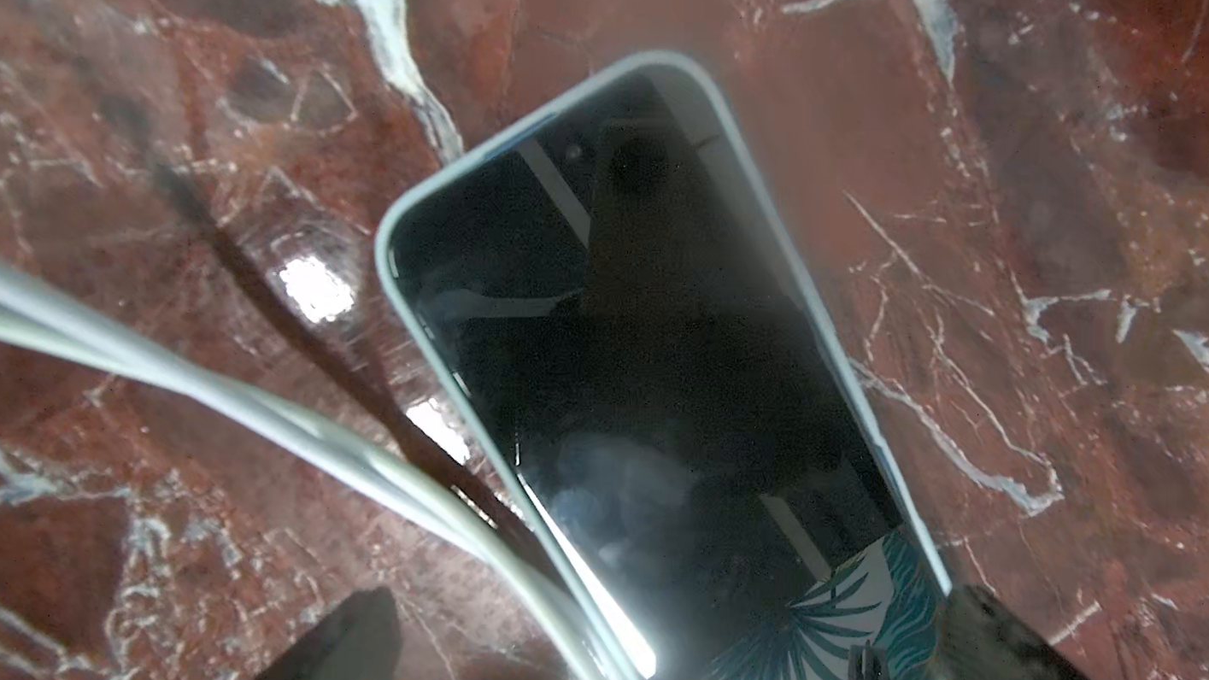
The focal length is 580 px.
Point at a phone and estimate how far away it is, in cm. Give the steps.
Position in the image: (594, 276)
Edge pixels: (533, 526), (837, 342)
Span in the image = sqrt((837 - 533)^2 + (526 - 342)^2) = 355 px
Actual span ≈ 7.9 cm
Distance from the camera = focal length * actual span / span in the image = 580 * 7.9 / 355 = 12.9 cm
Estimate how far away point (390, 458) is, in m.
0.127
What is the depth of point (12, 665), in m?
0.132
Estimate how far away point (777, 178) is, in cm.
12.4
